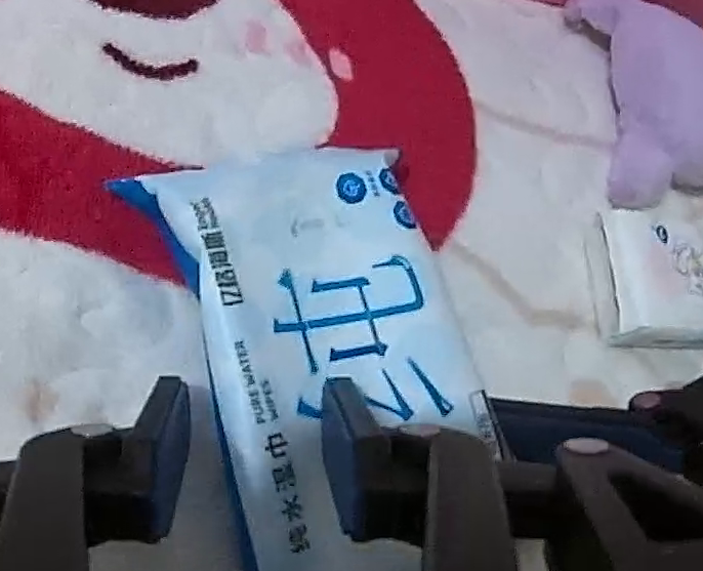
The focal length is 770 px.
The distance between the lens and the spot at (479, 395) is 182 millimeters.
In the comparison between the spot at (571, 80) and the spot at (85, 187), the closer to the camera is the spot at (85, 187).
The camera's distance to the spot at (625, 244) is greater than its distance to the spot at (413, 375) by 61 millimeters.
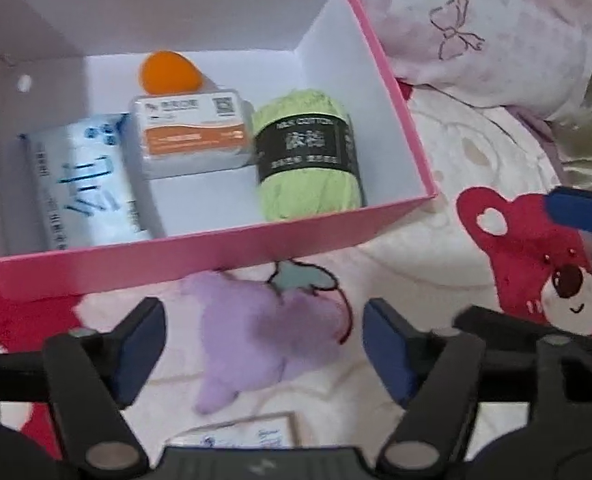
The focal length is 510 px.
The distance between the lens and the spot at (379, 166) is 392 millimeters.
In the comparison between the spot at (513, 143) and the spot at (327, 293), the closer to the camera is the spot at (327, 293).
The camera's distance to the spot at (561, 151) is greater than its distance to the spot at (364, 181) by 478 millimeters.
